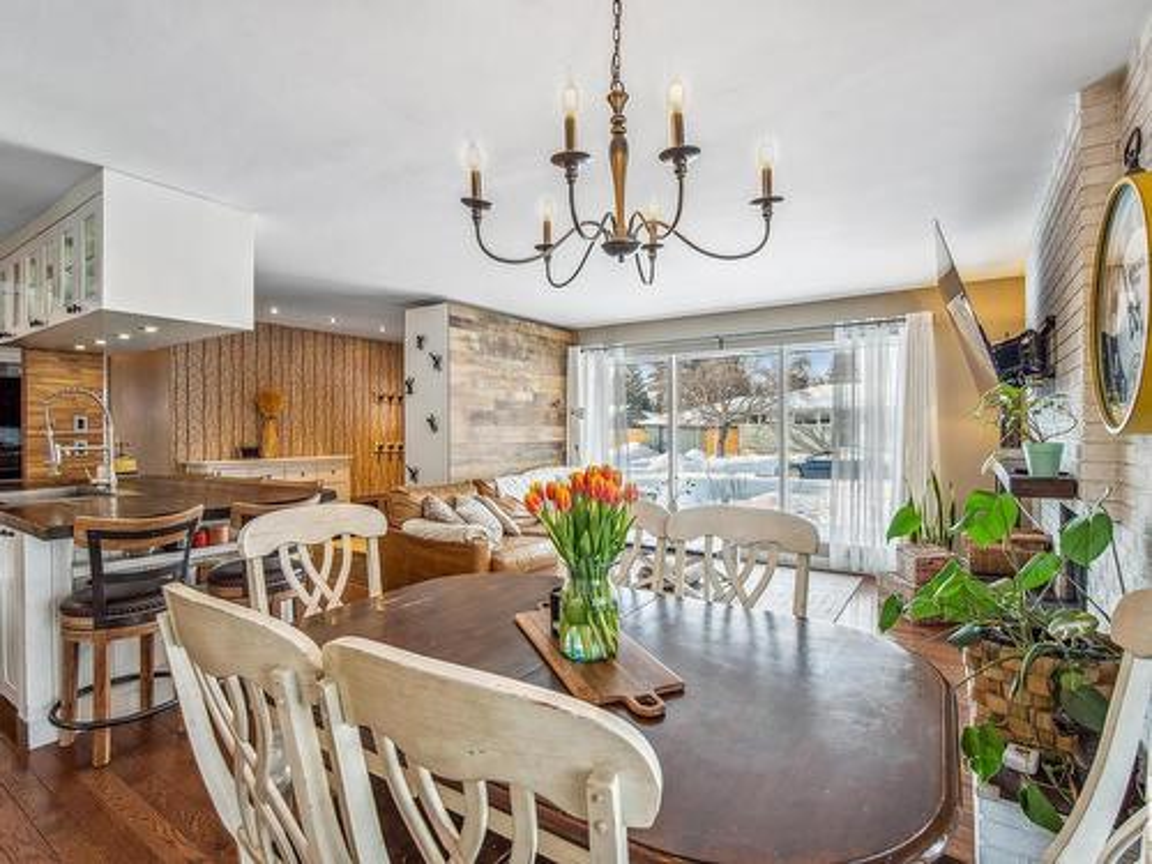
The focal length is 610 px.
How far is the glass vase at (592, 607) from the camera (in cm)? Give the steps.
Edge pixels: (589, 564), (589, 662)
Physical span ≈ 22.1 cm
Span in the image = 662 − 564 = 98 px
Distance = focal length × physical span ÷ span in the image = 610 × 22.1 ÷ 98 = 137.6 cm
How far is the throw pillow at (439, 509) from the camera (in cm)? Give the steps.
Edge pixels: (420, 514), (463, 521)
Physical span ≈ 30.2 cm
Span in the image = √((463 − 420)² + (521 − 514)²) = 44 px
Distance = focal length × physical span ÷ span in the image = 610 × 30.2 ÷ 44 = 418.7 cm
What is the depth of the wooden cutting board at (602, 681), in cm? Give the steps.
Edge pixels: (515, 625), (685, 684)
Physical span ≈ 37.5 cm
Span in the image = √((685 − 515)² + (684 − 625)²) = 180 px
Distance = focal length × physical span ÷ span in the image = 610 × 37.5 ÷ 180 = 127.1 cm
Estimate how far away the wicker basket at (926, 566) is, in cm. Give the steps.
Edge pixels: (896, 555), (952, 555)
Physical span ≈ 36.3 cm
Span in the image = 952 − 896 = 56 px
Distance = focal length × physical span ÷ span in the image = 610 × 36.3 ÷ 56 = 395.4 cm
